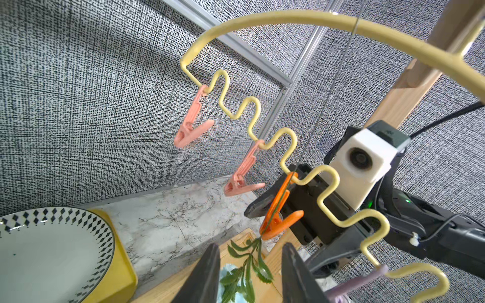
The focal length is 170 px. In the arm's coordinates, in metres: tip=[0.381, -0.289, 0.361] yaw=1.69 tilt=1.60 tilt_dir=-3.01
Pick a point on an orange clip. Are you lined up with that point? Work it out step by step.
Orange clip: pixel (275, 218)
Where the gripper would land, going straight down: below the image
Offset right in the image: about 0.043 m
Offset up in the image: about 0.063 m
Image right, in the arm's axes = (cos(yaw), sin(yaw)) = (cos(1.69), sin(1.69)) = (-0.119, 0.993)
Image up, in the arm's axes = (-sin(yaw), cos(yaw)) = (-0.993, -0.119)
Move = offset right * image right + offset up * image up = 0.043 * (-0.119, 0.993) + 0.063 * (-0.993, -0.119) = (-0.068, 0.035) m
Goal = tip + move = (0.381, -0.289) + (-0.068, 0.035) = (0.313, -0.254) m
Length of the move = sqrt((-0.068)^2 + 0.035^2) = 0.076 m
Lined up (within 0.02 m)? 0.076 >= 0.02, so no
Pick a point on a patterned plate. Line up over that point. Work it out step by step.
Patterned plate: pixel (52, 249)
Where the gripper would land, going straight down: below the image
Offset right in the image: about -0.227 m
Offset up in the image: about 0.147 m
Image right, in the arm's axes = (cos(yaw), sin(yaw)) = (cos(1.69), sin(1.69)) = (-0.119, 0.993)
Image up, in the arm's axes = (-sin(yaw), cos(yaw)) = (-0.993, -0.119)
Move = offset right * image right + offset up * image up = -0.227 * (-0.119, 0.993) + 0.147 * (-0.993, -0.119) = (-0.119, -0.243) m
Goal = tip + move = (0.381, -0.289) + (-0.119, -0.243) = (0.262, -0.532) m
Length of the move = sqrt((-0.119)^2 + (-0.243)^2) = 0.271 m
Already lined up (within 0.02 m)? 0.271 >= 0.02, so no
